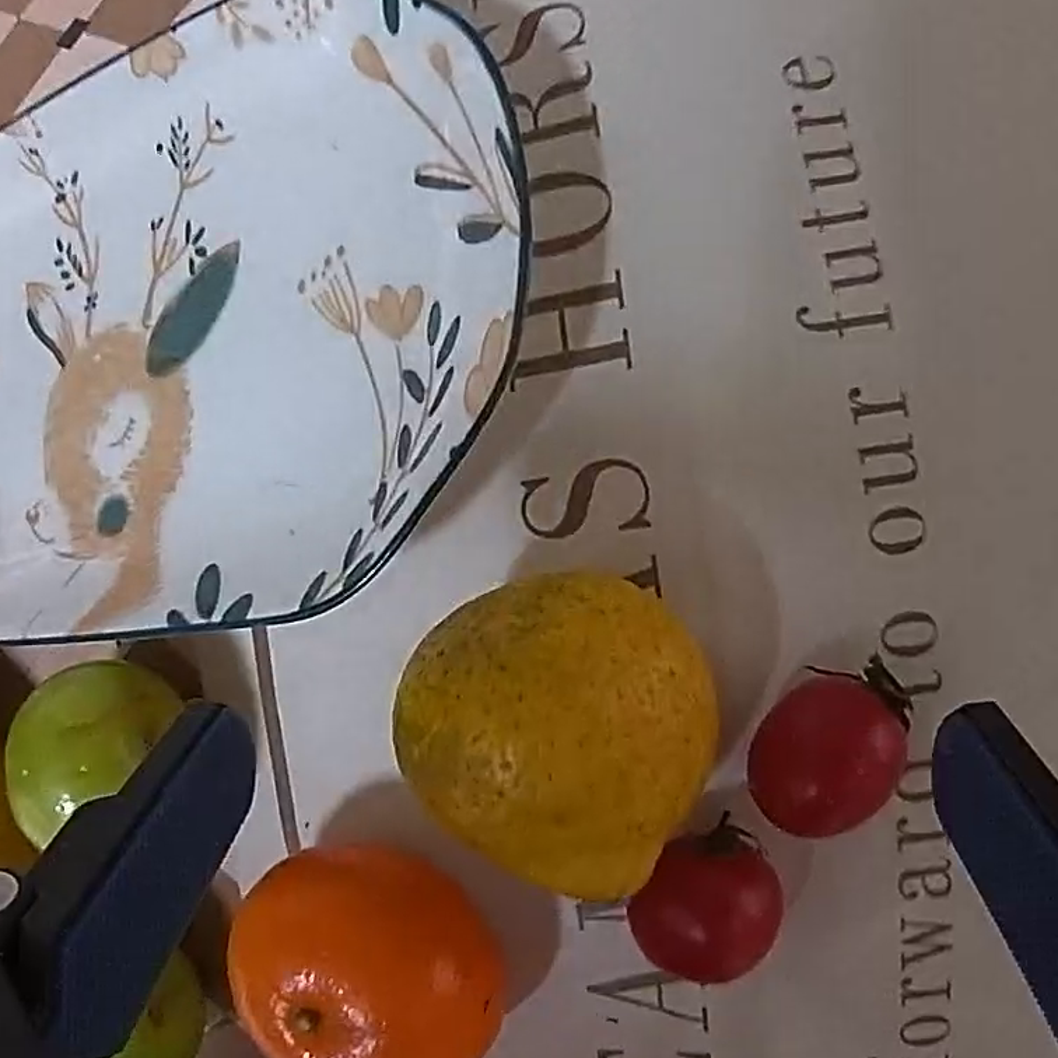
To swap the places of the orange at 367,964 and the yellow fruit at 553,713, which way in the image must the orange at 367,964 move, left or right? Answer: right
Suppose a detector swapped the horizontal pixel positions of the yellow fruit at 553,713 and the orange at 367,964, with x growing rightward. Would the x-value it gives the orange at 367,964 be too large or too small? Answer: too large
